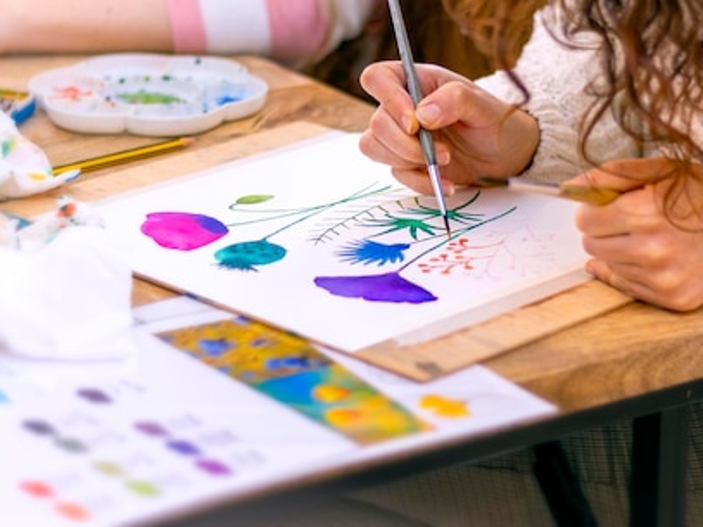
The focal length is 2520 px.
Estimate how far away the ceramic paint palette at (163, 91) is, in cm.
177.5
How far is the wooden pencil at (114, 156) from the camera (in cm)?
165.6
